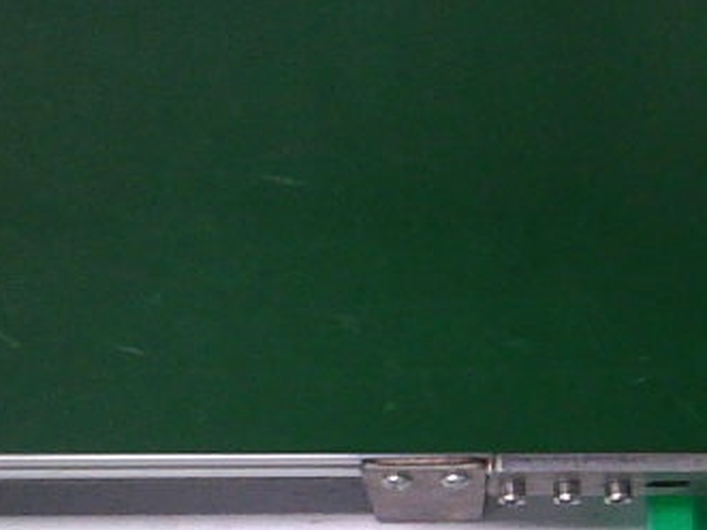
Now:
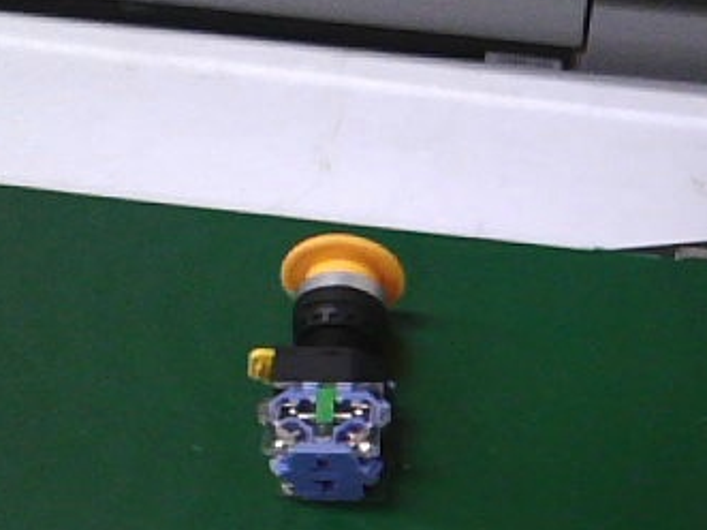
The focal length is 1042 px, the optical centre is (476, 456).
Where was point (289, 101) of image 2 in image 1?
out of view
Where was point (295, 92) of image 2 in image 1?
out of view
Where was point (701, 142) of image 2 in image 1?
out of view
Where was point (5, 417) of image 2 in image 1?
out of view
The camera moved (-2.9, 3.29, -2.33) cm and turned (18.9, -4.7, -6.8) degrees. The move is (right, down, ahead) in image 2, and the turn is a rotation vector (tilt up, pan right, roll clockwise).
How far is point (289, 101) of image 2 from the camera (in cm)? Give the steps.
In image 1: out of view, so can't triangulate
Estimated depth ≈ 46.2 cm
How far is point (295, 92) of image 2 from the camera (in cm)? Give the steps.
In image 1: out of view, so can't triangulate
Estimated depth ≈ 46.4 cm
